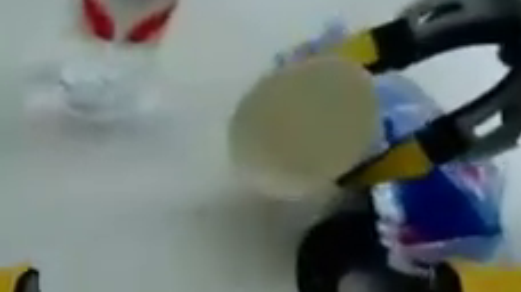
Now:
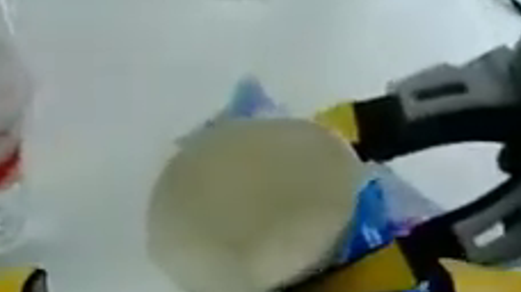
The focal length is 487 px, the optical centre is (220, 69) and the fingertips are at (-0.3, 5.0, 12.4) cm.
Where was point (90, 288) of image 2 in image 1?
[188, 159]
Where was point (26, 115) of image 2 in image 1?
out of view
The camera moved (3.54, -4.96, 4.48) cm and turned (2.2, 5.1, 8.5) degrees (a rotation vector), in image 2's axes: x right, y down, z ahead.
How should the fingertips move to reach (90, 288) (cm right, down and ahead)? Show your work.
Same point in image 1: (188, 159)
Lens distortion: too large to triangulate
Depth by eye ≈ 23.6 cm
Right of the camera ≈ -7.0 cm
Down from the camera ≈ 11.8 cm
Offset = (right, down, depth) - fingertips = (-7.0, 11.8, 23.6) - (-0.3, 5.0, 12.4) = (-6.7, 6.8, 11.2) cm
Between the fingers? no
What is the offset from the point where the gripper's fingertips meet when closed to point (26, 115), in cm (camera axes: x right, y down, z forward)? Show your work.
Same point in image 1: out of view, so can't triangulate
Depth by eye ≈ 18.7 cm
Right of the camera ≈ -8.0 cm
Down from the camera ≈ 1.9 cm
Offset = (right, down, depth) - fingertips = (-8.0, 1.9, 18.7) - (-0.3, 5.0, 12.4) = (-7.7, -3.1, 6.3) cm
Between the fingers? no
